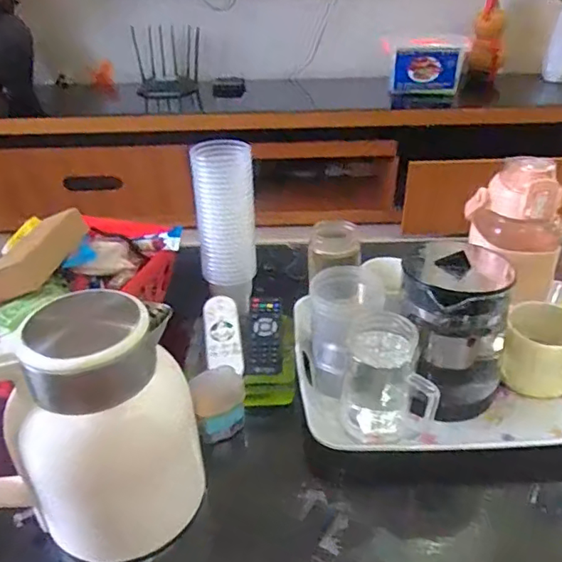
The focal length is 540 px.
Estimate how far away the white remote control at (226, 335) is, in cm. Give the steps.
Edges: (228, 297), (236, 373)
Real span across the line of sight: about 10.0 cm
Span in pixels = sqrt((236 - 228)^2 + (373 - 297)^2) = 76 px
Distance from the camera = focal length * real span / span in pixels = 540 * 10.0 / 76 = 71.1 cm
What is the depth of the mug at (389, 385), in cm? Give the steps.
Edges: (386, 311), (386, 443)
Real span across the line of sight: about 14.5 cm
Span in pixels = 443 - 311 = 132 px
Distance from the camera = focal length * real span / span in pixels = 540 * 14.5 / 132 = 59.3 cm
